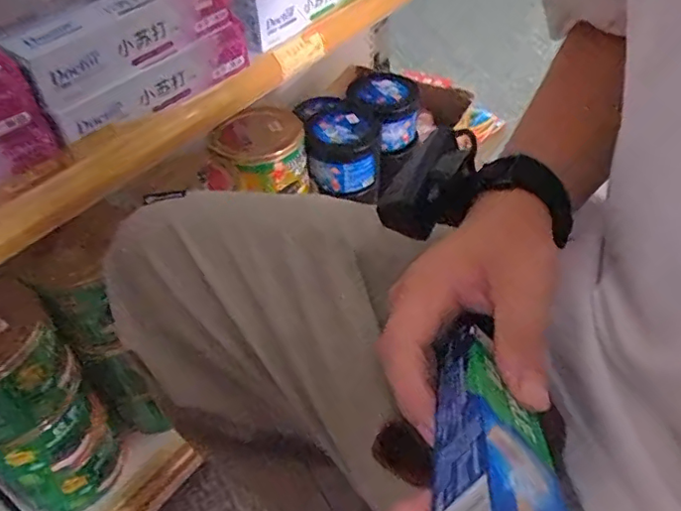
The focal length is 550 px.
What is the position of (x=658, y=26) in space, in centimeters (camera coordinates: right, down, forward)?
(14.2, -10.2, 24.0)

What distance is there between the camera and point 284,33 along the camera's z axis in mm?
691

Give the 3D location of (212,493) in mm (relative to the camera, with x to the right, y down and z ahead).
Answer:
(-199, 370, 883)

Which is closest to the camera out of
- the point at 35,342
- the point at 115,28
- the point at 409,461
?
the point at 409,461

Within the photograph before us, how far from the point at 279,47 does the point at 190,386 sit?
44.4 centimetres

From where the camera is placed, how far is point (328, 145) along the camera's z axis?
87.4 cm

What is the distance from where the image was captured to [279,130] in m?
0.830

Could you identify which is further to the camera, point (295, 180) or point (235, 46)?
point (295, 180)

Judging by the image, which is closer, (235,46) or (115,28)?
(115,28)

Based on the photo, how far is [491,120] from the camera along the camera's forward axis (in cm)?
132.9

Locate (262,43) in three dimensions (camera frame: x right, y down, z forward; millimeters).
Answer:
(-96, -261, 672)

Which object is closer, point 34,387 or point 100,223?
point 34,387

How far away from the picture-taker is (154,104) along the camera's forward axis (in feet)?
1.864

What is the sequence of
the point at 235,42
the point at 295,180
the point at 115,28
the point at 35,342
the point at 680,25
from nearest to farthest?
the point at 680,25 < the point at 115,28 < the point at 35,342 < the point at 235,42 < the point at 295,180

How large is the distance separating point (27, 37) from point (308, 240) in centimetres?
28.6

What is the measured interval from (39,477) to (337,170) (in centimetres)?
55.4

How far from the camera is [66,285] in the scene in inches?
24.07

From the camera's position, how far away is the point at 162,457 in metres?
0.806

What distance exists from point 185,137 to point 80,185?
0.123 m

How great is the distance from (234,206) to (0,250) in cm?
20.7

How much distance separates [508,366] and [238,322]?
253mm

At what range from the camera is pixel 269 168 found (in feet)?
2.504

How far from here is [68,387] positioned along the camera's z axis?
613mm
